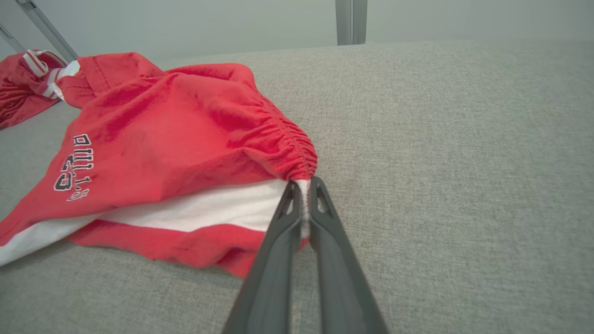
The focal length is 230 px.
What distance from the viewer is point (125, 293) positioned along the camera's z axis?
14.2 cm

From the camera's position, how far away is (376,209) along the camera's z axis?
14.6 centimetres

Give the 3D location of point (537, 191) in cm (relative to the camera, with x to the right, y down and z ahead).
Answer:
(15.1, 1.6, 13.7)

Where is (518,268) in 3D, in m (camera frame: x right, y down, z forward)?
(0.117, 0.054, 0.115)

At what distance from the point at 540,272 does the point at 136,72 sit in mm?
330

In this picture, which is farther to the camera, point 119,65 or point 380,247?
point 119,65

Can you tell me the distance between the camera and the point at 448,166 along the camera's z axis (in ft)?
0.517

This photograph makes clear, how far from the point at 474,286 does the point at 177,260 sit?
0.166m

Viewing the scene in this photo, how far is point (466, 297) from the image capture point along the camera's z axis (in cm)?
11.2

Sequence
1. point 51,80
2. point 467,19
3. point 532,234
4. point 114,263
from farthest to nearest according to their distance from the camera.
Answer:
point 467,19 > point 51,80 > point 114,263 > point 532,234

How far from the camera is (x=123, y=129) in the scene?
7.59 inches

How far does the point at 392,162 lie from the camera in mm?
166

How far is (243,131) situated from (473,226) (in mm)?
147

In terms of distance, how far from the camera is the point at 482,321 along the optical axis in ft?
0.345

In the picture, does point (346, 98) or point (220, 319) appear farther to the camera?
point (346, 98)

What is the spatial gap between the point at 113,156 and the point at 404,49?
33.5cm

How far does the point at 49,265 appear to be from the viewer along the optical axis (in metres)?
0.164

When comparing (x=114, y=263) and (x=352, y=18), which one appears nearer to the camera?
(x=114, y=263)

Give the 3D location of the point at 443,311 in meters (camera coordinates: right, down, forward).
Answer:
(0.073, 0.071, 0.110)

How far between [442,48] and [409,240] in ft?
0.868

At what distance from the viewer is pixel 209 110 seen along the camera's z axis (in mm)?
161

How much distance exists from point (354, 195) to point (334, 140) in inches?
2.11

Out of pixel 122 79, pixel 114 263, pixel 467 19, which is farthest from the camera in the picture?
pixel 467 19
